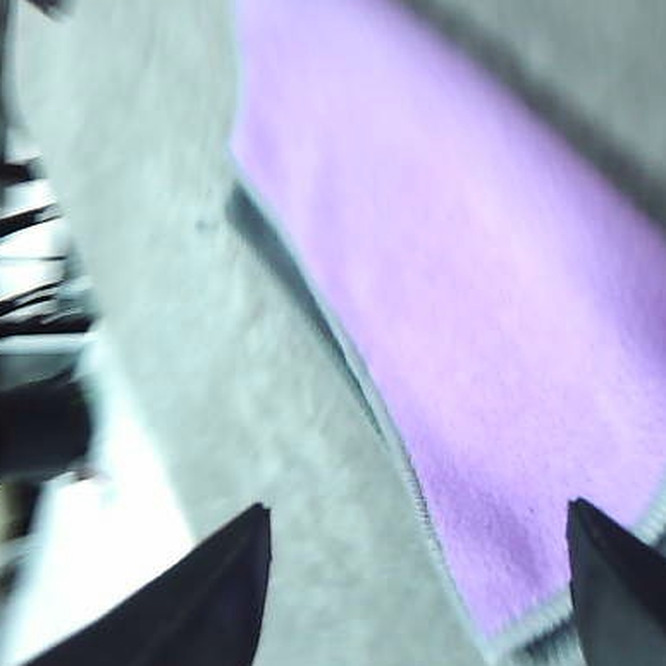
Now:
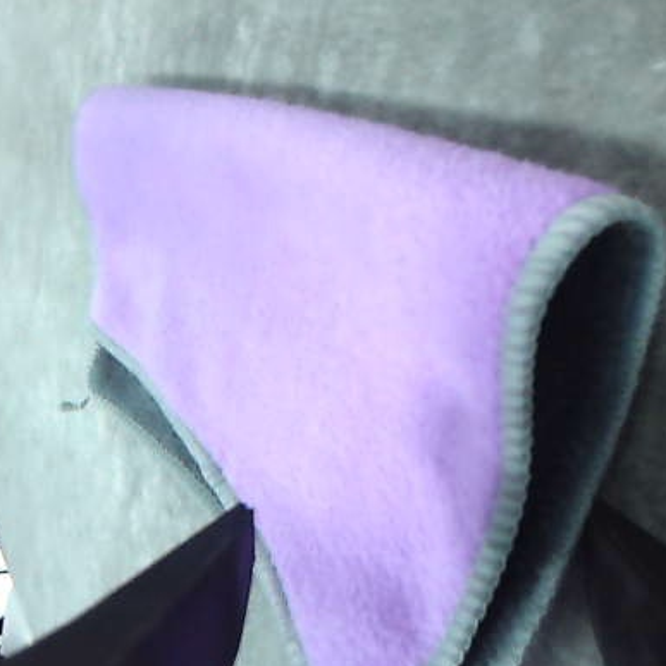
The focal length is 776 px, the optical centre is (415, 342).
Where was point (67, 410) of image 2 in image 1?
[181, 204]
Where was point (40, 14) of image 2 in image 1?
out of view
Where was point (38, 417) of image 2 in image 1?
[144, 191]
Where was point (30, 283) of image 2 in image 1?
[138, 48]
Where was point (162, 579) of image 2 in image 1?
on the gripper
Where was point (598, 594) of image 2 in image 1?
on the gripper
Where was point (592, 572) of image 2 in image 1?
on the gripper
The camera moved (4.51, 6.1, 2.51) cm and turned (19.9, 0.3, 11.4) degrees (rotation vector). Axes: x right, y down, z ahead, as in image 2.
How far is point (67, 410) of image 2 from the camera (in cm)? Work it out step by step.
In image 1: (181, 204)
Lens distortion: small
Corrected for the turn = (181, 204) rotated by (-19.9, -0.3, -11.4) degrees = (179, 525)
Disparity in y = 525 − 410 = 115 px
Pixels from centre = 525 − 342 = 183 px
Depth = (focal length × move down − pixels from centre × move ahead) / disparity = (776 × 6.1 − 183 × 2.51) / 115 = (4733.6 − 459.33) / 115 = 4274.27 / 115 = 37.2 cm
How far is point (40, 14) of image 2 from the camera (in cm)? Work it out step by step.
In image 1: out of view, so can't triangulate
Depth ≈ 46.1 cm
